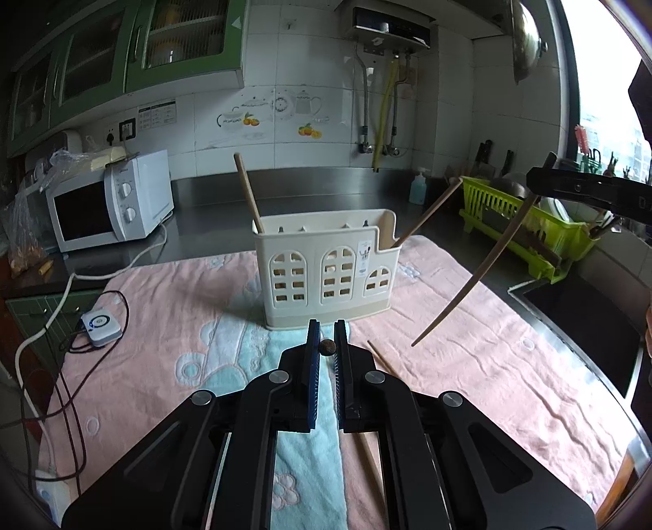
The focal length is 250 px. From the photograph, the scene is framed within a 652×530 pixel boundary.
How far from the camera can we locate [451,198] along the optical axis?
930 millimetres

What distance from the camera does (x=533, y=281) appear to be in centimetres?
50.0

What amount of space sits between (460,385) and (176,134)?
114.6 centimetres

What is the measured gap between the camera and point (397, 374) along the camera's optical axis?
0.274 m

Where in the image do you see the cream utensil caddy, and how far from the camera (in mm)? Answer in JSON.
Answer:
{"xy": [326, 277], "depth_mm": 315}

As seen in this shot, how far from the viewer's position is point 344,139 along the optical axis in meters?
0.998

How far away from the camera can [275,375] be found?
0.257 ft

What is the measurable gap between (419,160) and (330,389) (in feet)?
3.648

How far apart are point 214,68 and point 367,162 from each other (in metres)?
0.775

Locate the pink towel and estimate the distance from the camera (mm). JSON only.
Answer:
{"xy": [469, 359], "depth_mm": 287}

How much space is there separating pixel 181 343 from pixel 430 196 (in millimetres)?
1061

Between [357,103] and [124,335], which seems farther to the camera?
[357,103]

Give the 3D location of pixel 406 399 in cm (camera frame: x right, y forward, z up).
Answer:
(2.4, 6.7, -4.2)

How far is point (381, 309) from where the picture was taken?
1.245 feet

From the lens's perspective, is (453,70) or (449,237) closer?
(449,237)

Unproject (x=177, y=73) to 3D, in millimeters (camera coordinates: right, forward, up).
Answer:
(-420, 447, 527)

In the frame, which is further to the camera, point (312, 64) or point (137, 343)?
point (312, 64)

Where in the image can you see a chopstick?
(327, 347)

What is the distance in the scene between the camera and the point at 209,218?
2.538 feet

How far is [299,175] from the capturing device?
1.007 meters
